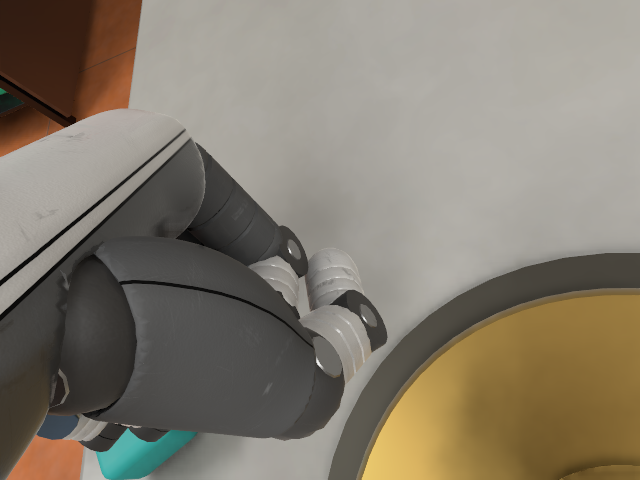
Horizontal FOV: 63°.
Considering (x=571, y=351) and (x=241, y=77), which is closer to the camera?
(x=571, y=351)

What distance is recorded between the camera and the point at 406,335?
1.014 ft

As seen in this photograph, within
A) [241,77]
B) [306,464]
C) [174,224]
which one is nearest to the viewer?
[174,224]

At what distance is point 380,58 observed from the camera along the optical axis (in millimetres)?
400

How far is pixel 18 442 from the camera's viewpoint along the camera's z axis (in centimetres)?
8.3

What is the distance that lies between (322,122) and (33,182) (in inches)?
12.55

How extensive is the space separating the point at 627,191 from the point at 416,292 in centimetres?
13.0

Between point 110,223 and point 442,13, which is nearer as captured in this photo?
point 110,223

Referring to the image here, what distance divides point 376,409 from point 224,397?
205 millimetres

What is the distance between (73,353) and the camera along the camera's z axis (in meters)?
0.092

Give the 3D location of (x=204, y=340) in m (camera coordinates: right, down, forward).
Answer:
(-0.023, 0.020, 0.106)

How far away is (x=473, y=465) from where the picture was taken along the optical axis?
0.241 meters

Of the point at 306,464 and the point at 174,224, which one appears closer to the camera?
the point at 174,224

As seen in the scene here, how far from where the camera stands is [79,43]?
222.0cm

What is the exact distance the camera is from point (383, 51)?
0.401m

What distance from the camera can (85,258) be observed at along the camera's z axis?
4.05 inches

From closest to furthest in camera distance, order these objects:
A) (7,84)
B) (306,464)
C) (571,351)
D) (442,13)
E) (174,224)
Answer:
(174,224), (571,351), (306,464), (442,13), (7,84)

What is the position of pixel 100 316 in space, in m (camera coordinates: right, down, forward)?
(-0.040, 0.014, 0.095)

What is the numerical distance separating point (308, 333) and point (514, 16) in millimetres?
310

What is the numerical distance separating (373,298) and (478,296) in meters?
0.067

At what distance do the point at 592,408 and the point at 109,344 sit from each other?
21.2 cm

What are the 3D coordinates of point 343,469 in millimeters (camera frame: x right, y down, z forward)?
(13, 131, 298)

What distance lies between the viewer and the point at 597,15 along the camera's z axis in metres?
0.334
